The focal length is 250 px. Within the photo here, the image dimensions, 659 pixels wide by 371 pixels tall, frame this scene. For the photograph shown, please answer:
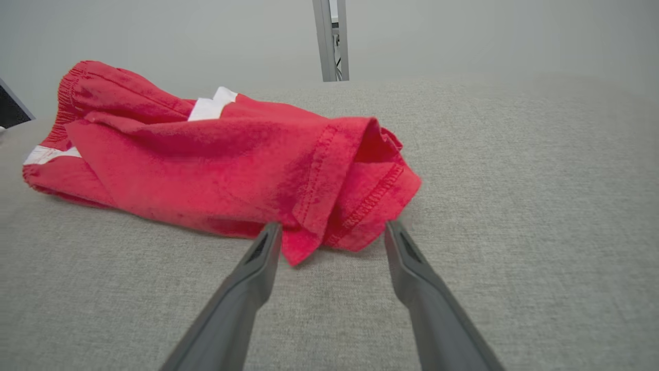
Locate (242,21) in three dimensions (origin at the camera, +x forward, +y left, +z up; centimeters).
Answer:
(54.9, 18.5, 35.6)

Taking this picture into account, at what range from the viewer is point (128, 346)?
119 mm

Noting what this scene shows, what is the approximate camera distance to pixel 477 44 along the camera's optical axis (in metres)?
0.530

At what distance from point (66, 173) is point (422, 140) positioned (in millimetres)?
281

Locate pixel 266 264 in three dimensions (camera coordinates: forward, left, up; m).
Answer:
(0.082, 0.020, -0.026)

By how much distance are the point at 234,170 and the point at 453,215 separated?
0.135 metres

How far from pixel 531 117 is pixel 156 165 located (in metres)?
0.322

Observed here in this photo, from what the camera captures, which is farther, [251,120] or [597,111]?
[597,111]

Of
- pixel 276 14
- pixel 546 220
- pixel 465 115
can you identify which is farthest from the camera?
pixel 276 14

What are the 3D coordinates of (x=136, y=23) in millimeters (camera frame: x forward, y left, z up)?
(571, 443, 372)

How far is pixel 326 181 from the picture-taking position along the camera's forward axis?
12.1cm

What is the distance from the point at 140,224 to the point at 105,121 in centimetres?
9.3

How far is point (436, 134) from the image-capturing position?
222 mm

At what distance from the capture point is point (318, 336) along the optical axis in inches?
4.51

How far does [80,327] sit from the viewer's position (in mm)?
128

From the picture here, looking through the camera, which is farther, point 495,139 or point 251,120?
point 495,139

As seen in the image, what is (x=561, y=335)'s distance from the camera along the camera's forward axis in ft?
0.339

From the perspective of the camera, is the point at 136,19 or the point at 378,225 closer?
the point at 378,225

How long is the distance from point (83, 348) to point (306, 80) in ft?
2.001

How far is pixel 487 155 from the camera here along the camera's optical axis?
19.4 centimetres

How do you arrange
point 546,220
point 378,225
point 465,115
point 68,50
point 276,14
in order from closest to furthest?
point 378,225
point 546,220
point 465,115
point 276,14
point 68,50

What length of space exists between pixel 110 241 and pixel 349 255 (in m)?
0.158

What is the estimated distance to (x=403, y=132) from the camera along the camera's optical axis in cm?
22.9
